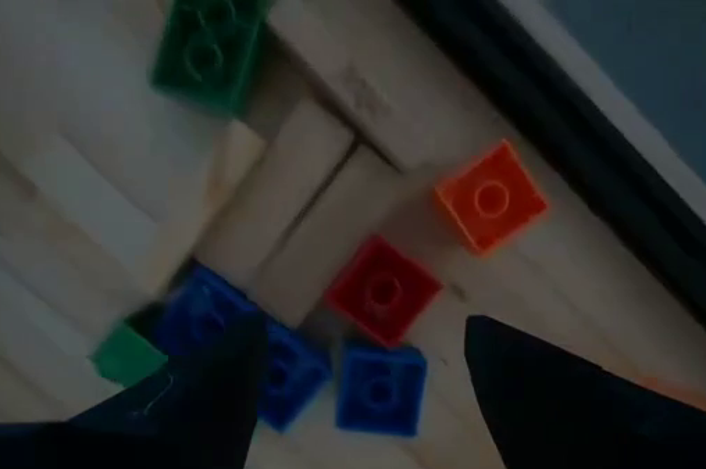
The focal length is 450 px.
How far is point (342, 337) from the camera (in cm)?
19.4
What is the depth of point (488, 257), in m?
0.191
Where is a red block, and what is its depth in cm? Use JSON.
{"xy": [382, 289], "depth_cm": 17.1}
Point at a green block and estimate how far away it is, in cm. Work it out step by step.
Location: (210, 50)
Opposite edges: (162, 34), (256, 61)
Apparent size = √((256 - 162)² + (61 - 34)²) = 98 px
Physical size ≈ 3.4 cm
Distance = focal length × physical size / apparent size = 450 × 3.4 / 98 = 15.6 cm
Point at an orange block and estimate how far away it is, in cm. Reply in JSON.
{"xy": [487, 197], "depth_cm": 16.8}
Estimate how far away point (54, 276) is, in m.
0.190
